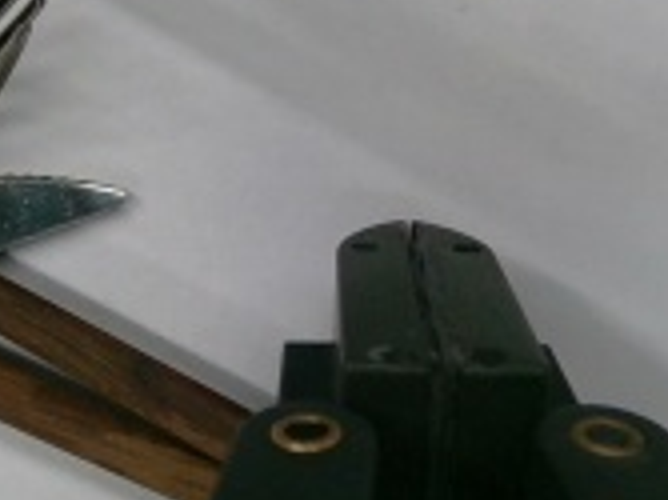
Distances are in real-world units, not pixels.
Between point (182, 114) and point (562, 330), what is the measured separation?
0.06 meters

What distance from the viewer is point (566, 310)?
123 millimetres

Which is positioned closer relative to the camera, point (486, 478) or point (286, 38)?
point (486, 478)

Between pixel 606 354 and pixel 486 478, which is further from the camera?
pixel 606 354

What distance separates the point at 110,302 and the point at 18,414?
0.75 inches

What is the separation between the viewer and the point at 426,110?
0.13 metres

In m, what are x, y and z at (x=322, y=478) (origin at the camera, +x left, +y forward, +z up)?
(0.001, 0.065, -0.017)

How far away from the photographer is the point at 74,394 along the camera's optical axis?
0.11 m

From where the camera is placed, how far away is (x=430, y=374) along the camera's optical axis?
2.90 inches

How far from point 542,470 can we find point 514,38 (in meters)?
0.09

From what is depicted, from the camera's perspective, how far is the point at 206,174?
0.13m

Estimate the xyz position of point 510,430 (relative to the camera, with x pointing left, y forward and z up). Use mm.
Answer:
(-15, 74, -15)

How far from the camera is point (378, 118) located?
0.428ft

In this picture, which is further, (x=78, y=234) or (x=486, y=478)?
(x=78, y=234)

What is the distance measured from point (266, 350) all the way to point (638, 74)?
72mm

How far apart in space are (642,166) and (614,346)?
0.093ft

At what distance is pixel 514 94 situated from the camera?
5.24 inches

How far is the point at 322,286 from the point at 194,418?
3.6cm

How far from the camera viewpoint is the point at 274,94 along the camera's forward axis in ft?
0.43

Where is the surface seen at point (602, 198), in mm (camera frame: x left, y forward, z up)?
(-39, 128, 8)

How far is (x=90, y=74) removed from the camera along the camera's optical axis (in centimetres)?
13.0
